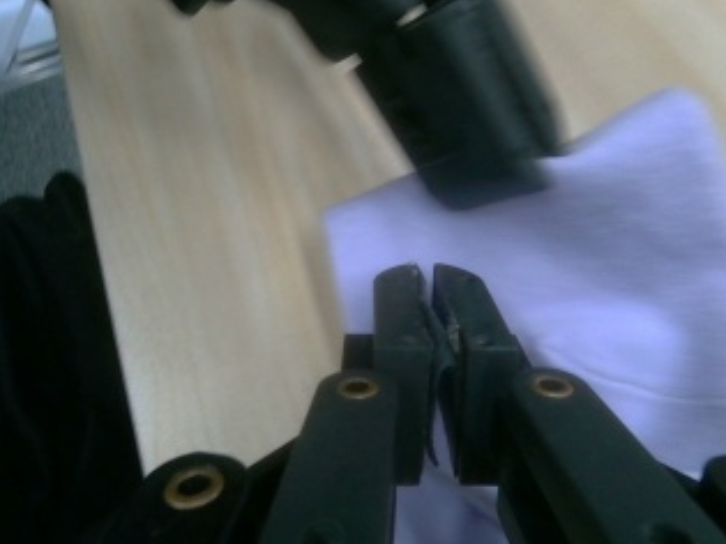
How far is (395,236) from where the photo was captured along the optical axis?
0.335 feet

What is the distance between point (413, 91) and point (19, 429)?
0.675 feet

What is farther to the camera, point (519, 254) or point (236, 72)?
point (236, 72)

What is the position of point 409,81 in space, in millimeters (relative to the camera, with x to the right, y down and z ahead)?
(9, -35, 93)

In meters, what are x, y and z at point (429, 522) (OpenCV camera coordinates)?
(0.014, 0.051, 0.101)

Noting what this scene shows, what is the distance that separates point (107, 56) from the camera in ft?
0.56

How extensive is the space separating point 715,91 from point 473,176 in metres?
0.11

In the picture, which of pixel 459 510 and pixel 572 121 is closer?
pixel 459 510

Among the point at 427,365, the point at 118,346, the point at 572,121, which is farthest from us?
the point at 572,121

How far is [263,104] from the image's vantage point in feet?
0.52

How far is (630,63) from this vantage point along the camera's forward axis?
159mm

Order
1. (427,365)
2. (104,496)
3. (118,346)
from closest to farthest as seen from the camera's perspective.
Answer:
1. (427,365)
2. (118,346)
3. (104,496)

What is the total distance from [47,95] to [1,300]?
3.204 ft

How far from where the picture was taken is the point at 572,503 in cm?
4.7

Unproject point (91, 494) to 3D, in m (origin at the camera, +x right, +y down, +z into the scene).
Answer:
(-0.108, 0.089, 0.201)

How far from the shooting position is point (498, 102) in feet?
0.30

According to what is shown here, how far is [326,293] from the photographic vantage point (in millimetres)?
132

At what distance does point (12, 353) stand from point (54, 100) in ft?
3.20

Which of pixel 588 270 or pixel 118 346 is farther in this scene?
pixel 118 346

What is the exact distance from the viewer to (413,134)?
3.97 inches

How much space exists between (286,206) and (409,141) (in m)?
0.05

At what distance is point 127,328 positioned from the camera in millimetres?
130

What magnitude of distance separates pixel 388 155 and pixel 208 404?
0.278ft
